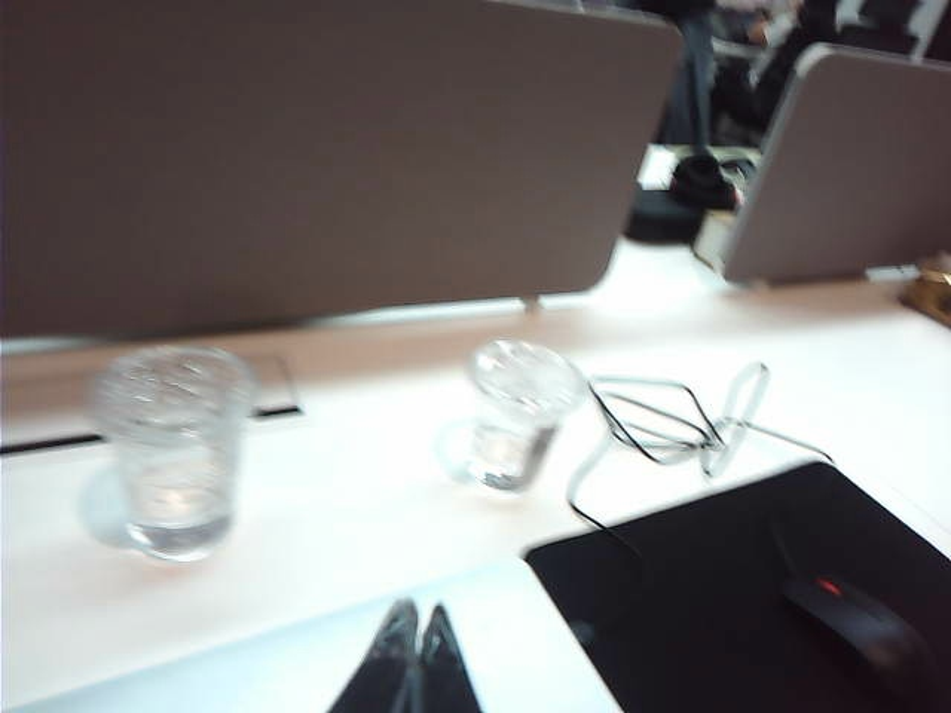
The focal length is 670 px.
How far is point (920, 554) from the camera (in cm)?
58.7
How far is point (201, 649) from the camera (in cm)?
40.8
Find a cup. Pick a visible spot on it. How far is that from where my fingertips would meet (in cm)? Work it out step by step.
Where the fingertips would meet: at (422, 628), depth: about 9.5 cm
Cup: at (170, 404), depth: about 41.1 cm
Ahead = object depth - fingertip depth = 41.1 - 9.5 = 31.6 cm
Right of the fingertips: about -18.4 cm
Down from the fingertips: about -1.0 cm
Distance = sqrt(ahead^2 + right^2 + down^2) = sqrt(31.6^2 + (-18.4)^2 + (-1.0)^2) = 36.6 cm
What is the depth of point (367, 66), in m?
0.573
